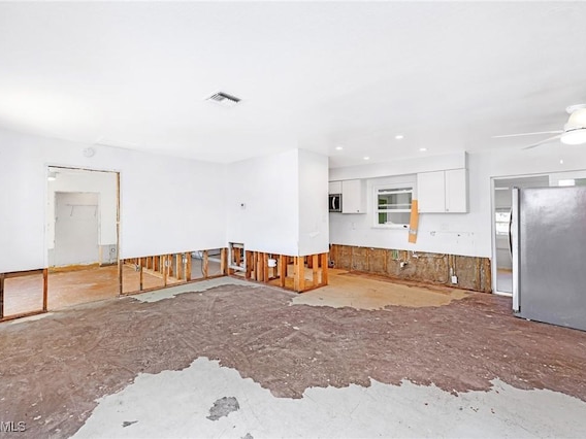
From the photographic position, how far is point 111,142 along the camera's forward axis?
4.59m

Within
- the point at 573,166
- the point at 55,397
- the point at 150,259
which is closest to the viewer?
the point at 55,397

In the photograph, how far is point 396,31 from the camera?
74.9 inches

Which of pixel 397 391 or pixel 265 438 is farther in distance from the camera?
pixel 397 391

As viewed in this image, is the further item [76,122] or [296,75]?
[76,122]

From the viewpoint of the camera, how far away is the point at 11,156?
3934 mm

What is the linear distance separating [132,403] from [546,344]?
13.7 ft

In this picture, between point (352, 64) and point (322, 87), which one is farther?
point (322, 87)

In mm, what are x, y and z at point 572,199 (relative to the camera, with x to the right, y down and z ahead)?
(3578, -260, 3759)

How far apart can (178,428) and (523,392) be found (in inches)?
105

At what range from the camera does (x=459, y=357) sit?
2.91 m

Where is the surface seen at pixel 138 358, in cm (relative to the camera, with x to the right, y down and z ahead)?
(-155, 139, 280)

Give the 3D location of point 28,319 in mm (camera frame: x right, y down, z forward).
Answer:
(-3643, 1382, 3797)

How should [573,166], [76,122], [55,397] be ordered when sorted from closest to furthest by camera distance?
1. [55,397]
2. [76,122]
3. [573,166]

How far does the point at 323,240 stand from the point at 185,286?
293cm

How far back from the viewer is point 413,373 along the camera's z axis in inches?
102

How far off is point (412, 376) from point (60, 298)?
5484mm

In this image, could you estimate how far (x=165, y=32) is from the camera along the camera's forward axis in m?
1.85

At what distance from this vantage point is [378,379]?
2.49 meters

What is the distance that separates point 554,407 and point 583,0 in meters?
2.72

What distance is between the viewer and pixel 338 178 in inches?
290

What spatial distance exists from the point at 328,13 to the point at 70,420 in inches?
125

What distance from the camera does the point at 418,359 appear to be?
2.86m
